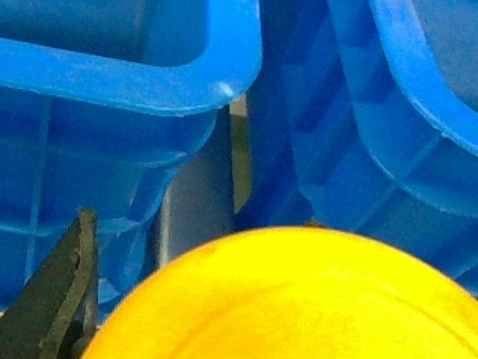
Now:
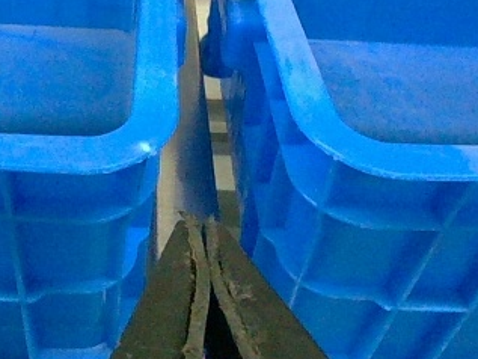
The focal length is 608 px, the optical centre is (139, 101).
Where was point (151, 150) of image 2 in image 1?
[233, 94]
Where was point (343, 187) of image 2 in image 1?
[429, 163]
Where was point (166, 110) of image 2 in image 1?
[247, 46]
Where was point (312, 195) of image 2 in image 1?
[390, 165]
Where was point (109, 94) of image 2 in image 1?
[119, 0]
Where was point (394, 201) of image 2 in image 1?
out of view
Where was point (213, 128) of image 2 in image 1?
hidden
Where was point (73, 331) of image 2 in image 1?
hidden
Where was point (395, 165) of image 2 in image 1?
out of view
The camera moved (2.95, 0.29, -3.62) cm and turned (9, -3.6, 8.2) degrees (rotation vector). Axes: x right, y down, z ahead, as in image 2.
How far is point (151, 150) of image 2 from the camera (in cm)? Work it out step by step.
In image 1: (233, 94)
Lens distortion: small
With the camera's turn undone = (233, 94) rotated by (-9, 3.6, -8.2) degrees = (278, 174)
Shift in x = 278 - 151 = 127 px
Pixels from centre = 278 - 139 = 139 px
Depth = (focal length * move right - pixels from centre * move ahead) / shift = (608 * 2.95 - 139 * (-3.62)) / 127 = (1793.6 - (-503.18)) / 127 = 2296.78 / 127 = 18.1 cm
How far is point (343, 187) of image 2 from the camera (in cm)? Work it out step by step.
In image 1: (429, 163)
Lens distortion: small
With the camera's turn undone = (429, 163) rotated by (-9, 3.6, -8.2) degrees = (498, 217)
Shift in x = 498 - 343 = 155 px
Pixels from centre = 498 - 139 = 359 px
Depth = (focal length * move right - pixels from centre * move ahead) / shift = (608 * 2.95 - 359 * (-3.62)) / 155 = (1793.6 - (-1299.58)) / 155 = 3093.18 / 155 = 20.0 cm
